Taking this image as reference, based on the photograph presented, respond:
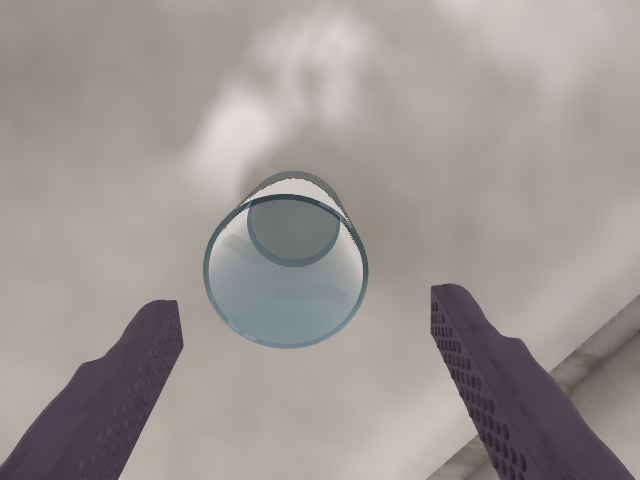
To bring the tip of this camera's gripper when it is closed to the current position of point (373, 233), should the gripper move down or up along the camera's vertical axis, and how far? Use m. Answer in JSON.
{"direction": "up", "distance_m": 0.028}

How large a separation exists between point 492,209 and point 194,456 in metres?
0.222

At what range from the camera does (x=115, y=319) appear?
27.8 centimetres

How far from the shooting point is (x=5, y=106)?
0.245m

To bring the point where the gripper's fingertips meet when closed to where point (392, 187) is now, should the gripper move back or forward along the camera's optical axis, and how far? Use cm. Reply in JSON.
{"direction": "forward", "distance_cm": 9.2}

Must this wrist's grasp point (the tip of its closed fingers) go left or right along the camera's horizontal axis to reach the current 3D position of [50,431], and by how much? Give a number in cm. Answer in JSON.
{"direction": "left", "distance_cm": 4.8}

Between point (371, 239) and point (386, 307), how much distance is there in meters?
0.040

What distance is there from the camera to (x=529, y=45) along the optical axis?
0.239 metres

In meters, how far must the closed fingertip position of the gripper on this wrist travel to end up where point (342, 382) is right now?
0.138

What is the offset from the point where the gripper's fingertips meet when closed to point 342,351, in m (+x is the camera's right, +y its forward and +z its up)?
(0.017, 0.119, -0.037)

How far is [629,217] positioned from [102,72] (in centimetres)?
27.1

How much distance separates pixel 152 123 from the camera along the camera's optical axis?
0.248 metres

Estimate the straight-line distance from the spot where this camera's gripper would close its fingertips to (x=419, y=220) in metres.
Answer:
0.117

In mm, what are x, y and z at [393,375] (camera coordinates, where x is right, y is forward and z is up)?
(42, 290, -77)

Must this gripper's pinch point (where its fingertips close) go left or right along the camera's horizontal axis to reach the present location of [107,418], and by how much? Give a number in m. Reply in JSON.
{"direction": "left", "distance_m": 0.040}

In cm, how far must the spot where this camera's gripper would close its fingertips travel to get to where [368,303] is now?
11.5

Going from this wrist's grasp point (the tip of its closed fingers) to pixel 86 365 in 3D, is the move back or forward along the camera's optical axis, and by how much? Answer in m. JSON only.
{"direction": "back", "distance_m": 0.041}

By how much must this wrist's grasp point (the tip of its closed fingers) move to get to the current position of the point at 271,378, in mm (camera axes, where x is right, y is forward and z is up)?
(-23, 124, -54)

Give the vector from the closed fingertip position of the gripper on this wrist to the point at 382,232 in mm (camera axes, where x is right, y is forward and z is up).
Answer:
(37, 99, 28)

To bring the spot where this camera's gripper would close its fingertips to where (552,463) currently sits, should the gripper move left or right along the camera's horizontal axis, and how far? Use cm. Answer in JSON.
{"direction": "right", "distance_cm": 4.4}
